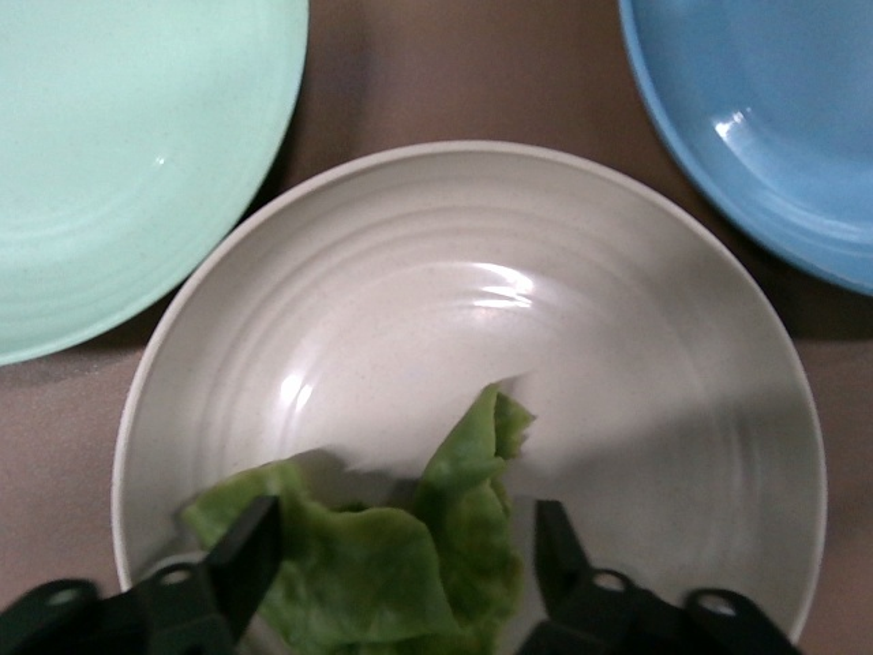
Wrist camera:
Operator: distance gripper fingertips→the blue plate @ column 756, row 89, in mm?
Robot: ~177 millimeters
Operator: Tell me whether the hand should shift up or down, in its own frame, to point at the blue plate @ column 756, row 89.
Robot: Up
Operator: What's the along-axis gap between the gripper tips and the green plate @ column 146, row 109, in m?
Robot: ~0.007 meters
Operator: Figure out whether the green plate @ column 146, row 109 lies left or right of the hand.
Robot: Left
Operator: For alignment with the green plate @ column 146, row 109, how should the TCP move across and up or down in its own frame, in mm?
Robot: Left by 80 millimeters; up by 131 millimeters
